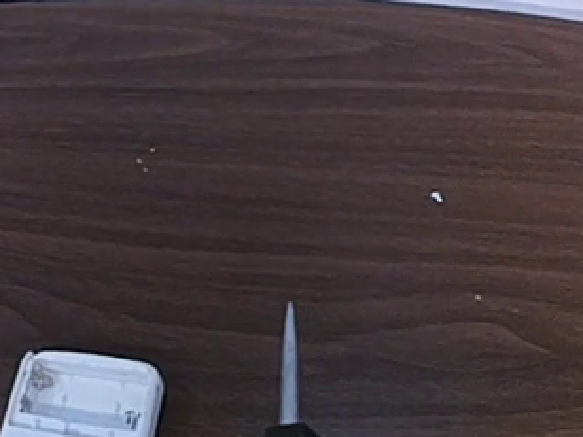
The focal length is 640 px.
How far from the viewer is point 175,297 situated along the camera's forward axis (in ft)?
0.83

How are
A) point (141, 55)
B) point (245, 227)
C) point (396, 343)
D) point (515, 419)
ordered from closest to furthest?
1. point (515, 419)
2. point (396, 343)
3. point (245, 227)
4. point (141, 55)

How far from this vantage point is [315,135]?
1.020ft

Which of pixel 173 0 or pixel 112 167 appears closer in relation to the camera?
pixel 112 167

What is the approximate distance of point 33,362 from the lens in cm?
22.0

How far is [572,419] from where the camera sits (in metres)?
0.22

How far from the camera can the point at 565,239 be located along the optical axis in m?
0.27

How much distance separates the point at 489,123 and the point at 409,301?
0.382 feet

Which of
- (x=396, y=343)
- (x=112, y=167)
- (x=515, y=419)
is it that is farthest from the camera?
(x=112, y=167)

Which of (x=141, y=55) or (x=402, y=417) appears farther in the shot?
(x=141, y=55)

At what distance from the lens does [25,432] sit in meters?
0.20

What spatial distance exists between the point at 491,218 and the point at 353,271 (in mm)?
69

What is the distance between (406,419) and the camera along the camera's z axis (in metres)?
0.22

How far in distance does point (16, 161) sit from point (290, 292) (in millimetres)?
157

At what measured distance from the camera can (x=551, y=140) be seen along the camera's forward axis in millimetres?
309

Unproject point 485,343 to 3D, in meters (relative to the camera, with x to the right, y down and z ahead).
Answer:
(0.076, 0.048, 0.240)

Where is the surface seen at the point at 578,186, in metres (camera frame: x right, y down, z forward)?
(0.139, -0.016, 0.290)

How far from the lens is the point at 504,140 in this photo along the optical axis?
30.9 centimetres

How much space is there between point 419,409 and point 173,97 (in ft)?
0.66

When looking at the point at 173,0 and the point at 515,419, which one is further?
the point at 173,0

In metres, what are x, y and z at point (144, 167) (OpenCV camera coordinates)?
(-0.069, -0.024, 0.299)

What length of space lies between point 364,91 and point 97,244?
0.514ft

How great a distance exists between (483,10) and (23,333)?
1.061 ft
